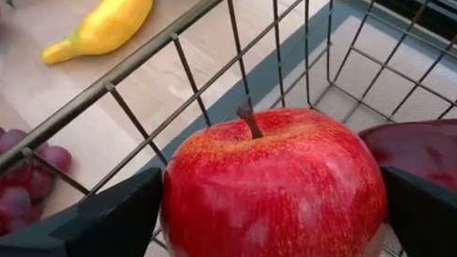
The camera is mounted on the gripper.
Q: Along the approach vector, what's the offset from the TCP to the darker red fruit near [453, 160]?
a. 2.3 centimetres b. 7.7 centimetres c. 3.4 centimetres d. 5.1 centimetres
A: c.
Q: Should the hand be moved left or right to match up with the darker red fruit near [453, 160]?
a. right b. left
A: a.
